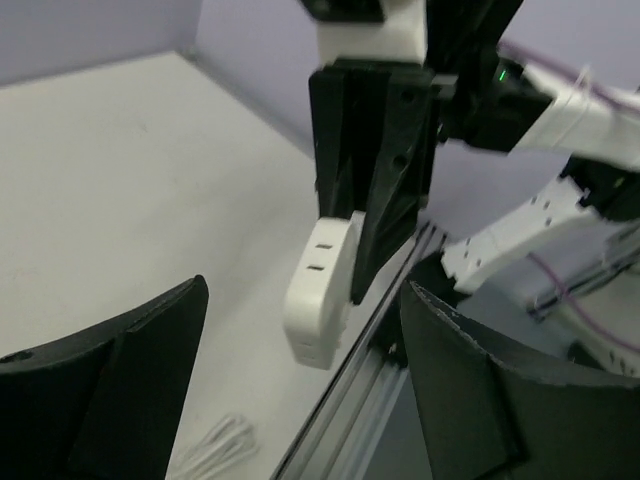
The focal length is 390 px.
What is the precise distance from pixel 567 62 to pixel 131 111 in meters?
0.740

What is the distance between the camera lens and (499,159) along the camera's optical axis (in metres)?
0.754

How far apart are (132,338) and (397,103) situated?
0.537 feet

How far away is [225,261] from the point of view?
0.604 m

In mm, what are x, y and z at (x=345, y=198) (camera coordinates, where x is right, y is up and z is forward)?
(16, 26, 228)

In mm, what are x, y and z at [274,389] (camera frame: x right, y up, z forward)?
(-58, -194, 516)

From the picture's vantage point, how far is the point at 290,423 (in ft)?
1.638

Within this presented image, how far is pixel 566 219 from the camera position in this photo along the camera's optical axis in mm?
460

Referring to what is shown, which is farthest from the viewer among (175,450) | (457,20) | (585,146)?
(175,450)

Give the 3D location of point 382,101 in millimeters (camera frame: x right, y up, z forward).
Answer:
(35, 76, 211)

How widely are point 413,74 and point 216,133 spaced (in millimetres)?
645

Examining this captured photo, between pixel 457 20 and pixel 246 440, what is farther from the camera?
pixel 246 440

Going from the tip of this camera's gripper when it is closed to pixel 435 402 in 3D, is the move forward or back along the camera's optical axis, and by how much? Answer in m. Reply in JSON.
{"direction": "back", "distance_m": 0.045}

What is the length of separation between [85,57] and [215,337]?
23.29 inches

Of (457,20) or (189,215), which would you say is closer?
(457,20)

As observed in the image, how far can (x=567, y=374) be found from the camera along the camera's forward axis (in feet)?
0.217

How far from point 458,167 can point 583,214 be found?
0.373 m

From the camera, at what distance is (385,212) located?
21.2cm

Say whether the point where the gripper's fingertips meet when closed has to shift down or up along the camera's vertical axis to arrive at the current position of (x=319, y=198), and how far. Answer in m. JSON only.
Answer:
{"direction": "up", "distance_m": 0.042}

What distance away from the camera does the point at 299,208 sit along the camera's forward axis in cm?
74.7

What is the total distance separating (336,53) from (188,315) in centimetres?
16.6

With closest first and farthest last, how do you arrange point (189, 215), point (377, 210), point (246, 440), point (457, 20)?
1. point (377, 210)
2. point (457, 20)
3. point (246, 440)
4. point (189, 215)

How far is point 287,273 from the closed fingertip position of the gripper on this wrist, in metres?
0.496

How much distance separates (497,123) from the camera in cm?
29.5

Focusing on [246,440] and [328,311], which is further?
[246,440]

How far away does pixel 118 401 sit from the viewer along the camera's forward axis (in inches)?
3.35

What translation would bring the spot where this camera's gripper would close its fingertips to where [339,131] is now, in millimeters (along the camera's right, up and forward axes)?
(17, 78, 63)
